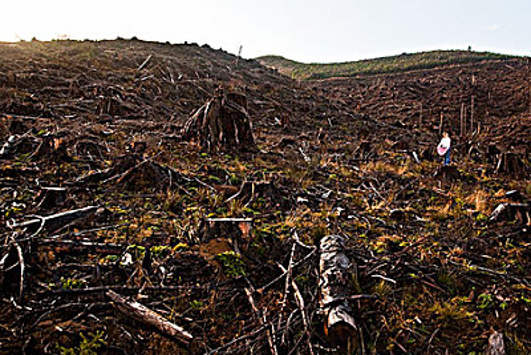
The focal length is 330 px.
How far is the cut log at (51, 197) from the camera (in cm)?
406.6
